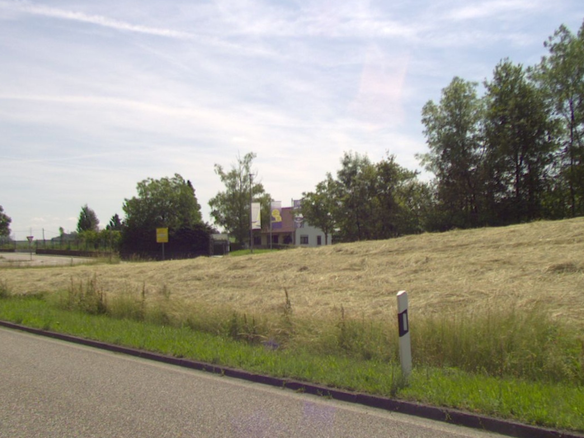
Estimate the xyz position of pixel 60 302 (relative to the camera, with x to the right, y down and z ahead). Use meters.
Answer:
(-6.56, 2.30, 15.56)

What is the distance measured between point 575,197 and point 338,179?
48.8 ft

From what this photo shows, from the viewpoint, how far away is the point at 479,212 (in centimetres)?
3313

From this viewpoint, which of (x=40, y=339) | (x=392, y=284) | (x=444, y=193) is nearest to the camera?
(x=40, y=339)

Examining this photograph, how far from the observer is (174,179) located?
78223 millimetres

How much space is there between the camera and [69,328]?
36.1 ft

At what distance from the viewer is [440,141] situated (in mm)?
33106

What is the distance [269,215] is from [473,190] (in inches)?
1882

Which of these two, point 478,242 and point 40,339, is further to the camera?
point 478,242

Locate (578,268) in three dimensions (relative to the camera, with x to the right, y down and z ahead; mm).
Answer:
(5676, 956, 11180)

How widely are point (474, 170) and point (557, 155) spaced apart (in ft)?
14.5

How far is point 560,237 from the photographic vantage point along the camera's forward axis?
14387mm

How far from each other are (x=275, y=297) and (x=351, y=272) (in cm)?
285

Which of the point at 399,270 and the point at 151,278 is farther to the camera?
the point at 151,278

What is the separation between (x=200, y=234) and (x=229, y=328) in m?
61.6

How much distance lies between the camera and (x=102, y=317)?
13.6 metres

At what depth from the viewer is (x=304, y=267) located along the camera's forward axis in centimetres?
1684

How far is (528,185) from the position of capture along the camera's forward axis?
30.6 m

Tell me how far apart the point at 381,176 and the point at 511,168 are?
777cm

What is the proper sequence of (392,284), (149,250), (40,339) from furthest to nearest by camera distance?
(149,250) > (392,284) > (40,339)

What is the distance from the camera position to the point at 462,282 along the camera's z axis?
11.9m

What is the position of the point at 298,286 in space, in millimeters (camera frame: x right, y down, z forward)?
(176, 1723, 14660)

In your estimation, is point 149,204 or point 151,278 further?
point 149,204
